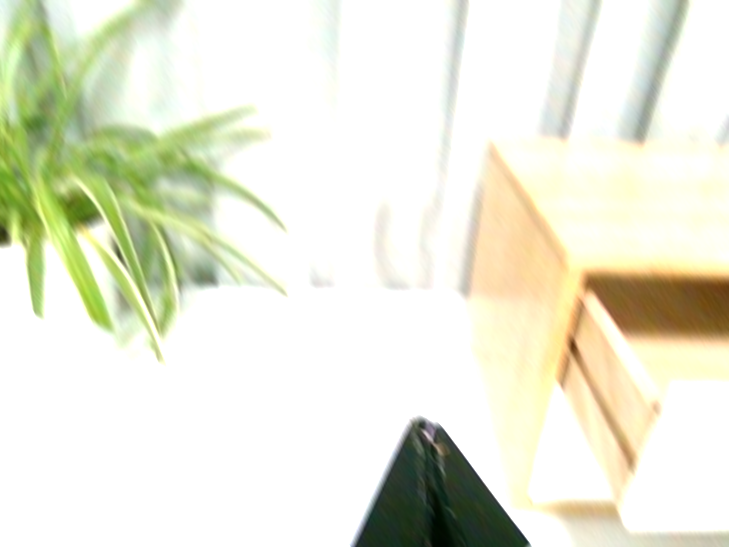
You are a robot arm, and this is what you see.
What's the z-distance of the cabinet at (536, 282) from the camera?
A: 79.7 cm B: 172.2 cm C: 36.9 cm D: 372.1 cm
C: 36.9 cm
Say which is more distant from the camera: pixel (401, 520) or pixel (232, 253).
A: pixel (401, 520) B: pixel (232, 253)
B: pixel (232, 253)
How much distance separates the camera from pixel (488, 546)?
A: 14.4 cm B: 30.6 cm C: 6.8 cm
C: 6.8 cm
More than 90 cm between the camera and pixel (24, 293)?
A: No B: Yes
A: No
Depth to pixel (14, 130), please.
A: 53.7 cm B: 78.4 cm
A: 53.7 cm
